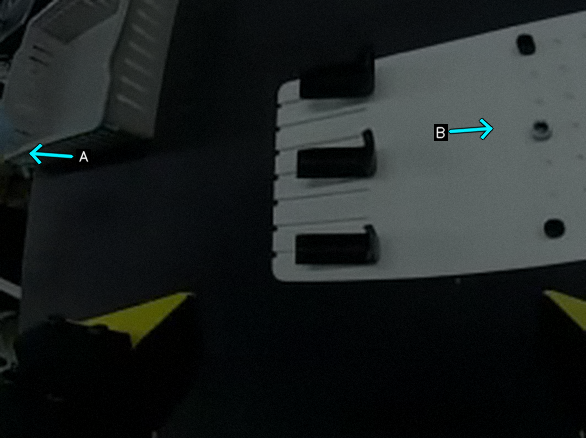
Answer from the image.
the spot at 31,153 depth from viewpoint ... 0.53 m
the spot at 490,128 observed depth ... 0.27 m
